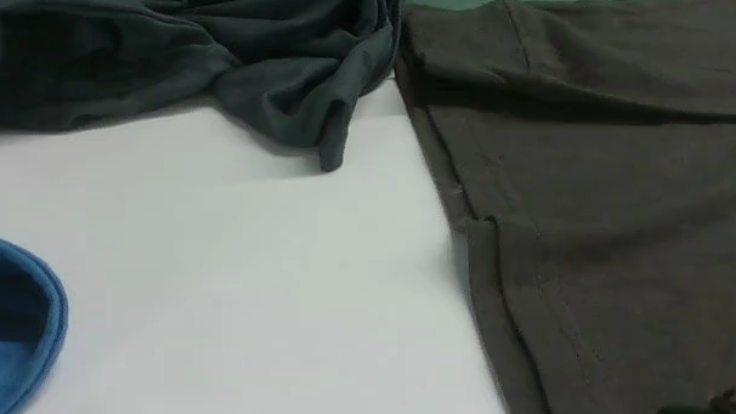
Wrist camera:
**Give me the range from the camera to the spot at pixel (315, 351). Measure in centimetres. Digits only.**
37.4

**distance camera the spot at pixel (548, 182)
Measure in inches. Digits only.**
18.2

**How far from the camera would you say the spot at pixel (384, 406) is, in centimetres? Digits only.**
35.2

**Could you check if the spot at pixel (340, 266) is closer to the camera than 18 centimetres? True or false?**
False

